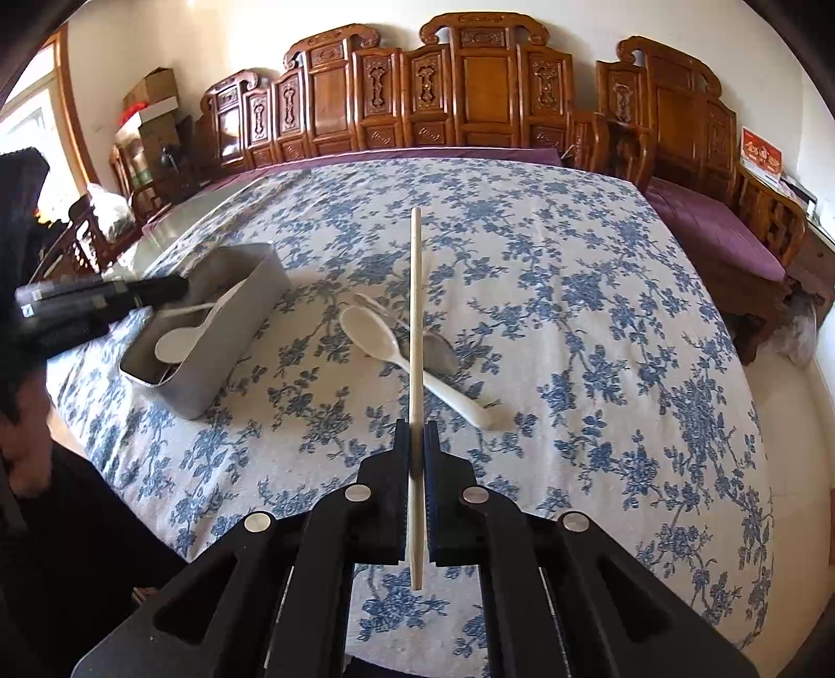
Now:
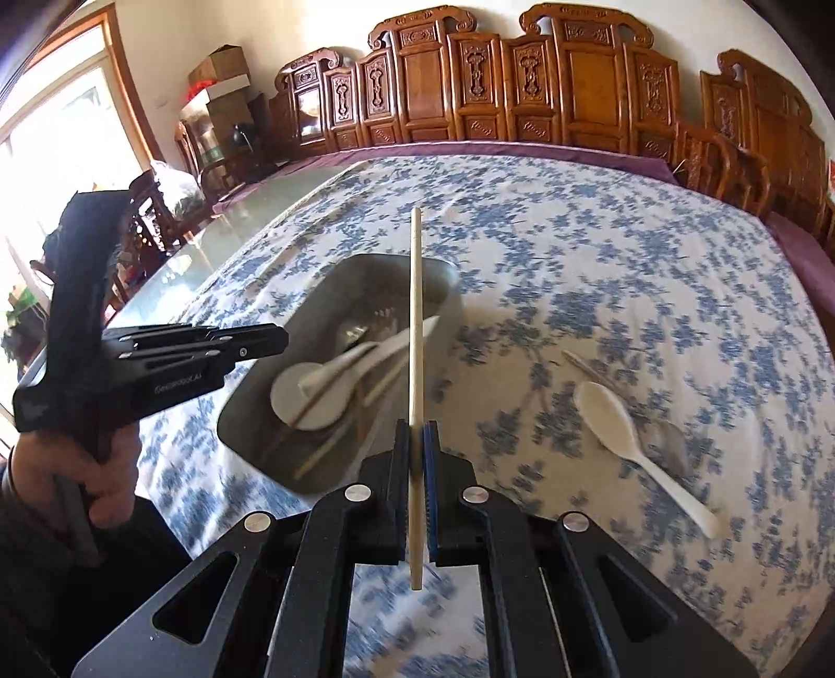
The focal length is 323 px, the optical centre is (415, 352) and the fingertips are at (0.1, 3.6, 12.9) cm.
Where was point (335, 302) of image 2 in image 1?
[204, 288]
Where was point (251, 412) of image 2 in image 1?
[145, 363]
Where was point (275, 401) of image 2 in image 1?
[159, 353]
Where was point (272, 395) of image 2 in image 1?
[156, 346]
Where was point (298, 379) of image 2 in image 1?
[180, 338]
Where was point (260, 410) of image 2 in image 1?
[151, 360]
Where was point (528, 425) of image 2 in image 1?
[313, 345]
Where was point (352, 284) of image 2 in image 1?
[219, 275]
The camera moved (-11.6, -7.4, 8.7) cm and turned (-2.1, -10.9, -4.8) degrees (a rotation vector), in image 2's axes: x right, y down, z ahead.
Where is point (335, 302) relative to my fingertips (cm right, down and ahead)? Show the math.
Match in image 1: (204, 288)
Lens distortion: too large to triangulate
Estimated depth ≈ 29.7 cm
Right of the camera ≈ -7.6 cm
Down from the camera ≈ -4.7 cm
From the fingertips = (right, down, depth) - fingertips = (-7.6, -4.7, 29.7) - (0.1, 3.6, 12.9) = (-7.7, -8.3, 16.8) cm
Between the fingers? no
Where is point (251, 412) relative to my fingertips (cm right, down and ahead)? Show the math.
Match in image 1: (145, 363)
Lens distortion: too large to triangulate
Estimated depth ≈ 22.6 cm
Right of the camera ≈ -12.9 cm
Down from the camera ≈ 4.8 cm
From the fingertips = (right, down, depth) - fingertips = (-12.9, 4.8, 22.6) - (0.1, 3.6, 12.9) = (-13.0, 1.2, 9.7) cm
Between the fingers? no
